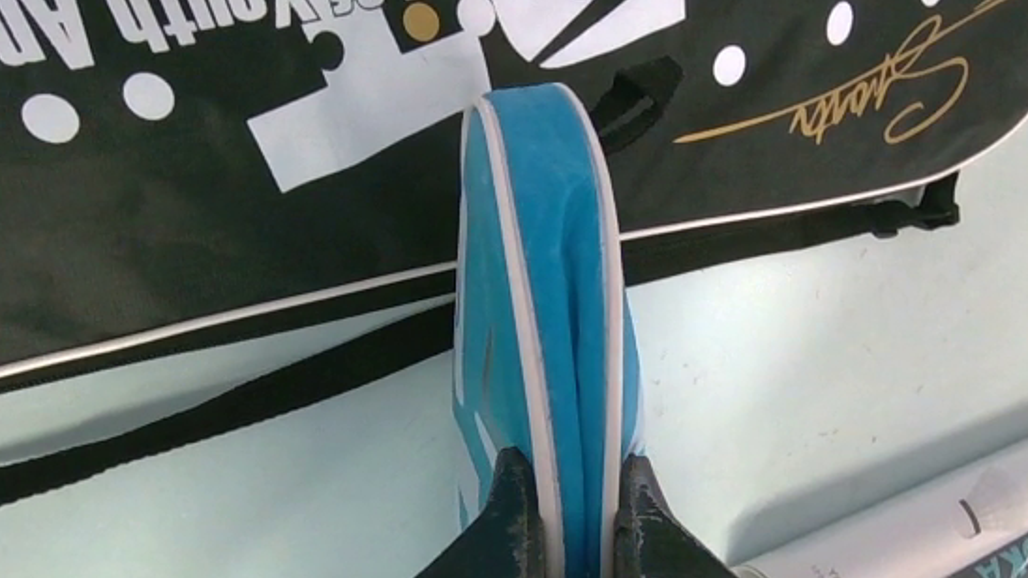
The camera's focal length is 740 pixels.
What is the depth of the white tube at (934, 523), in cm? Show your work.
True size ≈ 6.0 cm
Endpoints: (919, 488), (954, 569)
Size in pixels = √((954 - 919)² + (569 - 488)²) = 88 px
Distance from the camera = focal length · true size / size in pixels = 740 · 6.0 / 88 = 50.5 cm
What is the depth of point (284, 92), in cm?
22.1
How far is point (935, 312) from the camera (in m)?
0.500
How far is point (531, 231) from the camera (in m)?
0.127
